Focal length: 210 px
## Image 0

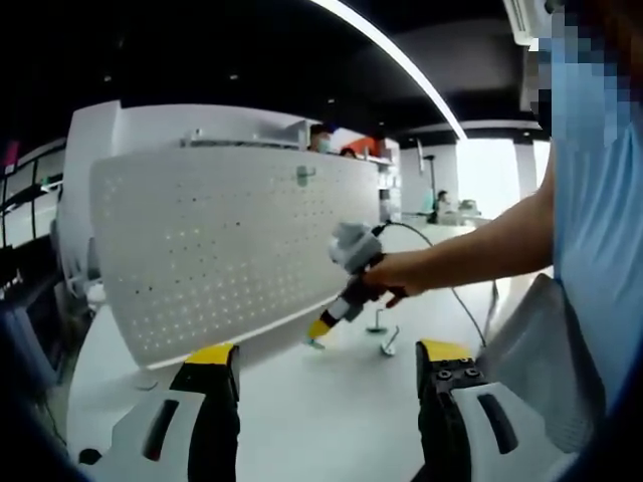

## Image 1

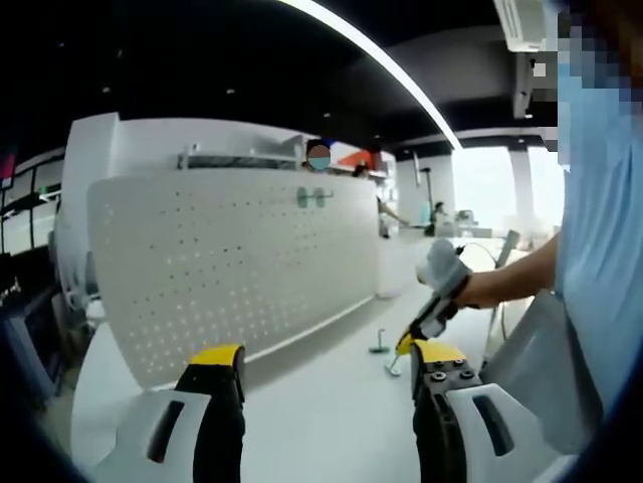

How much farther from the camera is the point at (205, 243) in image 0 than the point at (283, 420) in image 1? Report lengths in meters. 0.094
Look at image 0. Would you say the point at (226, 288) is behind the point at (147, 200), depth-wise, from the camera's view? yep
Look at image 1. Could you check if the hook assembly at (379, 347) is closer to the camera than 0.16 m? nope
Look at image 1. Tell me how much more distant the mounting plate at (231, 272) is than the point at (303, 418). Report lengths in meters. 0.116
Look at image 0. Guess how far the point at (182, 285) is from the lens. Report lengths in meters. 0.295
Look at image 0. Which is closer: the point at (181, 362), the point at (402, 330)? point at (181, 362)
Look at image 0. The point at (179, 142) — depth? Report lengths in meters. 1.995
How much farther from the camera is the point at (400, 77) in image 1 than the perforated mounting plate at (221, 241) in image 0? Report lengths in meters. 1.414
